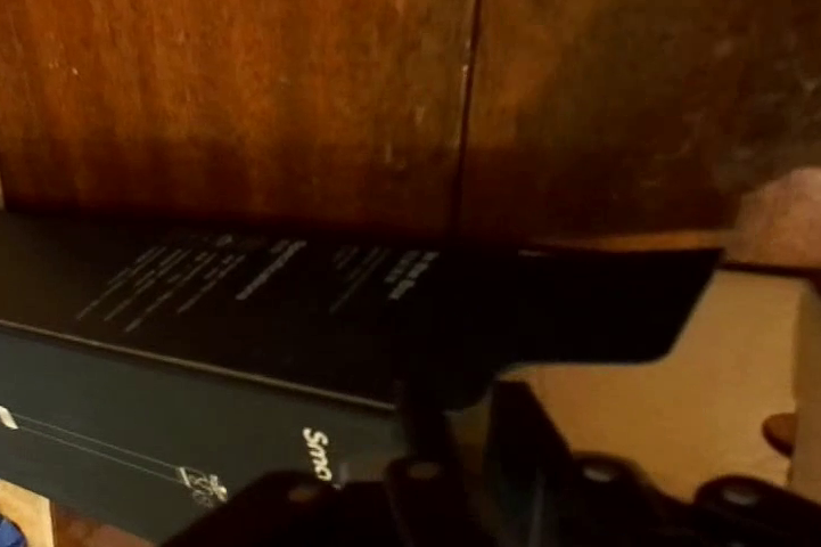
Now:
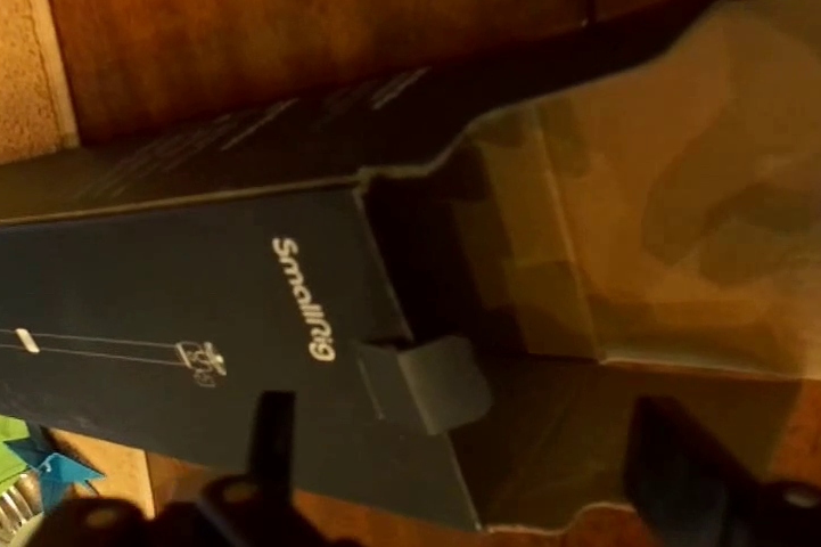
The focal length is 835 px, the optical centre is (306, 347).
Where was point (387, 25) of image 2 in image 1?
[295, 167]
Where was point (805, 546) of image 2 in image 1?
on the gripper
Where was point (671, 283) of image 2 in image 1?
hidden
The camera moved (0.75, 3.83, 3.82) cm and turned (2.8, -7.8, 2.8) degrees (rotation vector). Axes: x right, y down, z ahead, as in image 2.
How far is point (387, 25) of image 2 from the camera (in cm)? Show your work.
Match in image 1: (295, 167)
Lens distortion: small
Corrected for the turn = (295, 167) rotated by (-2.8, 7.8, -2.8) degrees = (401, 206)
Shift in y = 206 − 25 = 181 px
Pixels from centre = 206 − 347 = -141 px
Depth = (focal length × move down − pixels from centre × move ahead) ÷ shift = (835 × 3.83 − (-141) × 3.82) ÷ 181 = (3198.05 − (-538.62)) ÷ 181 = 3736.67 ÷ 181 = 20.6 cm
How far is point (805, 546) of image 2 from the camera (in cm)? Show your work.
Match in image 1: it moves with the camera, so can't triangulate
Depth by eye ≈ 10.4 cm
